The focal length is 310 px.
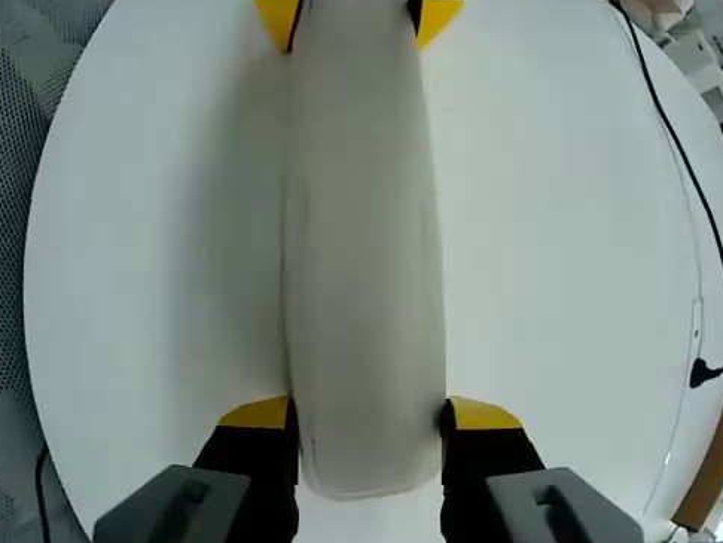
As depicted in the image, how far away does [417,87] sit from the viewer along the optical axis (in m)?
0.10

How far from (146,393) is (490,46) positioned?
0.28 meters

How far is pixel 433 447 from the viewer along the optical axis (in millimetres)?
95

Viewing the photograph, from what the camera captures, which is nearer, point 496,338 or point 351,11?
point 351,11

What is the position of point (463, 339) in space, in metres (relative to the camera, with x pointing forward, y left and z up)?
(0.138, -0.047, -0.032)

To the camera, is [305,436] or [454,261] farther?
[454,261]

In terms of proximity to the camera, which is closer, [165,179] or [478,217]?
[165,179]

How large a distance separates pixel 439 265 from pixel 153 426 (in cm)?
14.5

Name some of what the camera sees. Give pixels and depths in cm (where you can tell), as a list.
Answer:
- case [362, 211]: 9.4 cm
- cable [710, 211]

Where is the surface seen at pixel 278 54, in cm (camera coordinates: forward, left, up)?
(13.1, 4.4, 11.3)

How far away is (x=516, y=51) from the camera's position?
16.1cm

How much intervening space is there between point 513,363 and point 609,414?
11.8cm

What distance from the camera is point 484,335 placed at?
5.52 inches

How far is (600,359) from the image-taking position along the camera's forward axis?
0.511 ft

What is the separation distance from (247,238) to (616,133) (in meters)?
0.28

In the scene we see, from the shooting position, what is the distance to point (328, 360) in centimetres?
9.2

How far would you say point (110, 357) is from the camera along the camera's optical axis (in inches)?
4.27

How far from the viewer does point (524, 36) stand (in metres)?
0.17
